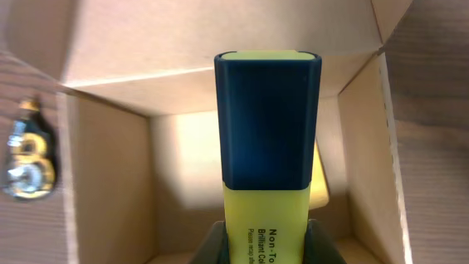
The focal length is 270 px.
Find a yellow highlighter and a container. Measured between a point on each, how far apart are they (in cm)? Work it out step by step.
Yellow highlighter: at (266, 216), depth ~ 7.5 cm
Container: at (108, 195), depth ~ 18.7 cm
Gap in the image plane ~ 11.0 cm
Depth gap = 18.7 - 7.5 = 11.2 cm
Distance = sqrt(gap in the image plane**2 + depth gap**2) = sqrt(11.0**2 + 11.2**2) = 15.7 cm
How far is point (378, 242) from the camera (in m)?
0.183
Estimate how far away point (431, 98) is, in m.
0.247
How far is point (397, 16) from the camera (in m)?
0.137
